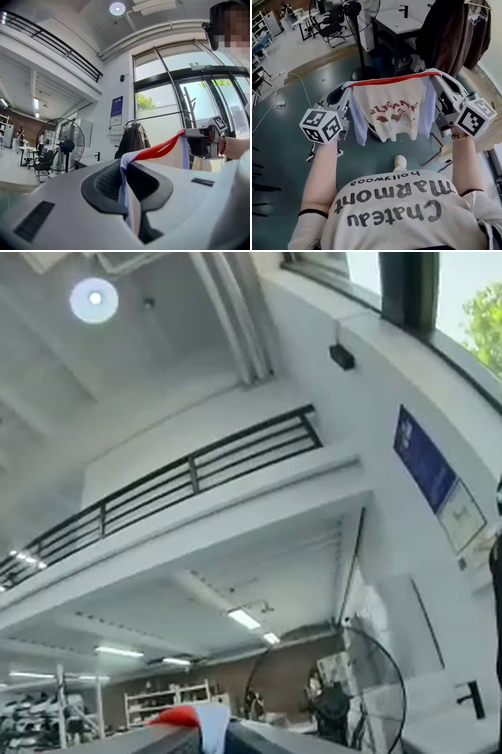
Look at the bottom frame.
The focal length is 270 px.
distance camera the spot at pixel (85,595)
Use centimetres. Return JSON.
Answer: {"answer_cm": 233.4}
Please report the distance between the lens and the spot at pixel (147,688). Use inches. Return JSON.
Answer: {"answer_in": 215.1}
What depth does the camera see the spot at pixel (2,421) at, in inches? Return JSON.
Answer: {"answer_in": 156.1}
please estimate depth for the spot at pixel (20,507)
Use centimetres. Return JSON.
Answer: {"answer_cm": 414.1}
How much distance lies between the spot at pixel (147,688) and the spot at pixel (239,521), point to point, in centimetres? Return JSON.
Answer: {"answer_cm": 606.6}
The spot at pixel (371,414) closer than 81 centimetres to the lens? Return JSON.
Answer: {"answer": false}
